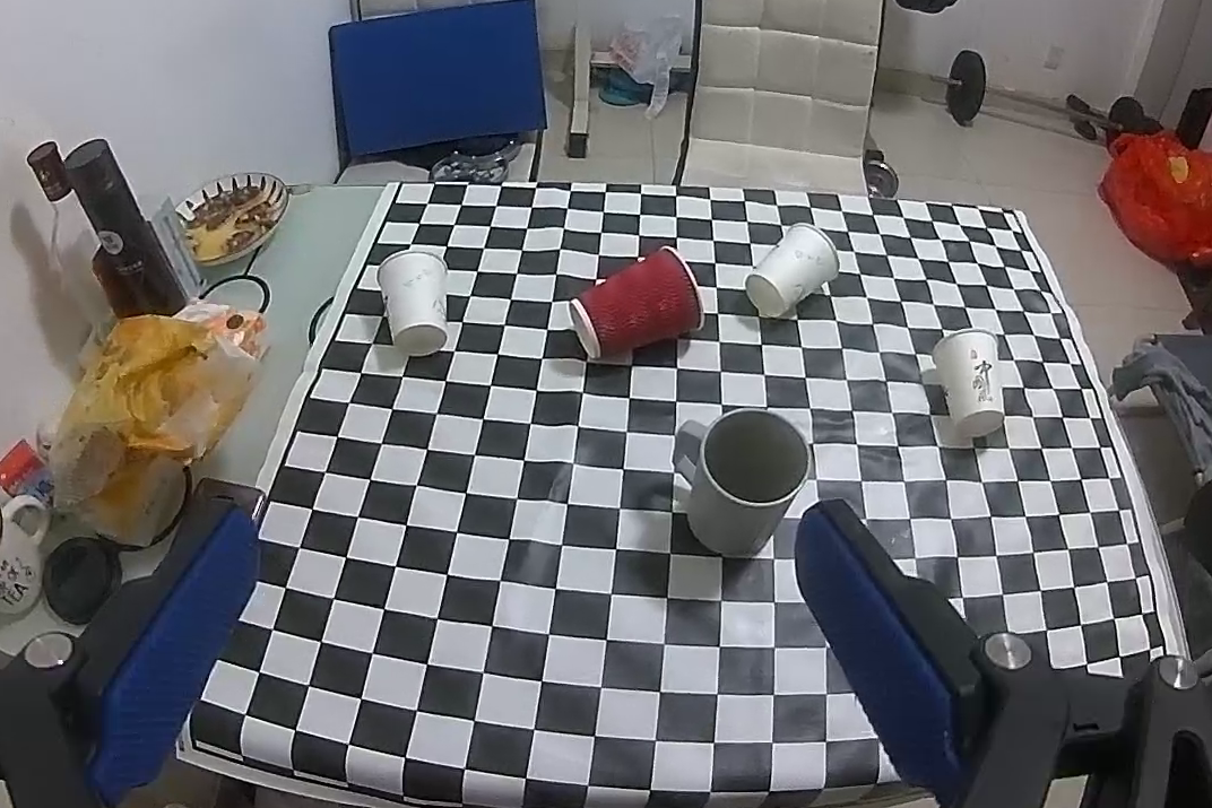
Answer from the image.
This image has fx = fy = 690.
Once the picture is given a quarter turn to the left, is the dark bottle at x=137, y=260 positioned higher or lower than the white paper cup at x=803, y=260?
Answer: Lower
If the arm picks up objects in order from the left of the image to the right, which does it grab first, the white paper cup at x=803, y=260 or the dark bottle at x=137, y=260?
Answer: The dark bottle
